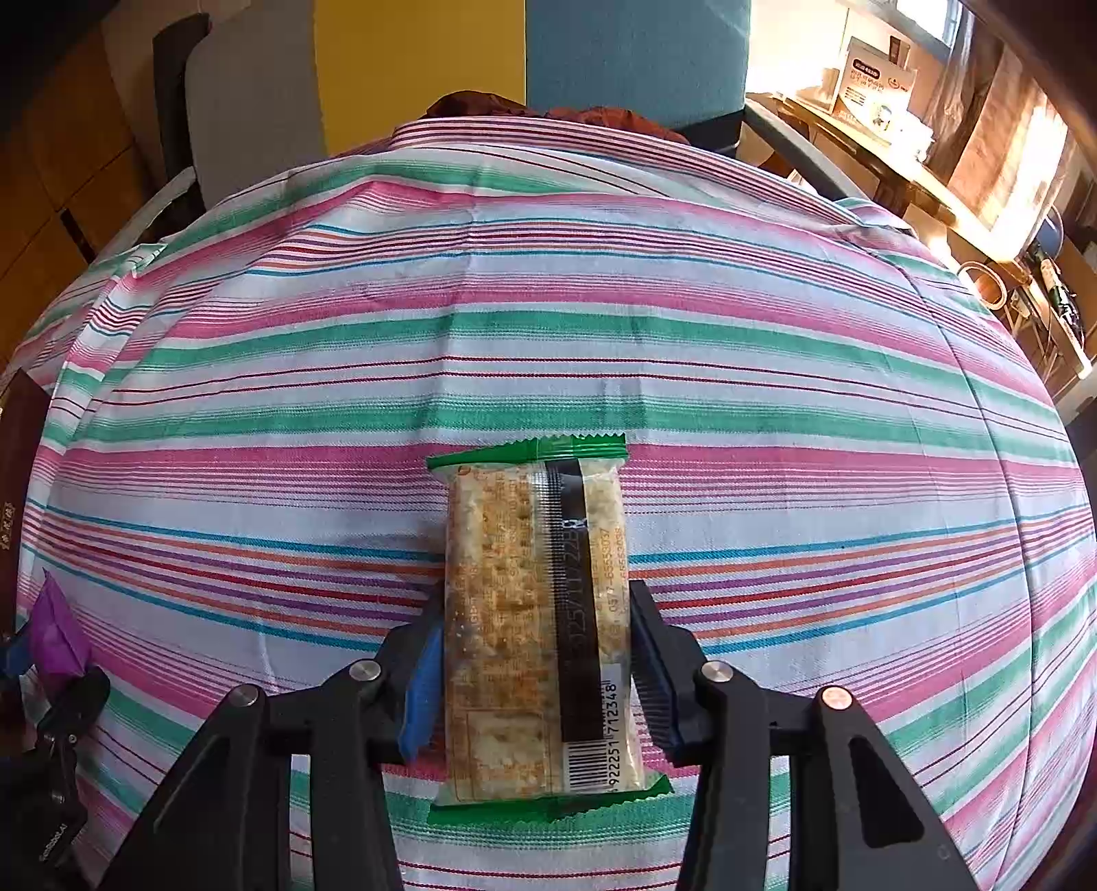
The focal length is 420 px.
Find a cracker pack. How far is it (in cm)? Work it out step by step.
Location: (534, 617)
Opposite edges: (445, 623), (629, 612)
Size in the image = √((629 − 445)² + (623 − 612)²) = 184 px
Physical size ≈ 4.6 cm
Depth = focal length × physical size / size in the image = 420 × 4.6 / 184 = 10.5 cm
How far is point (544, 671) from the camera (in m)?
0.094
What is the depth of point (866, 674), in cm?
10.5
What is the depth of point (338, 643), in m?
0.115
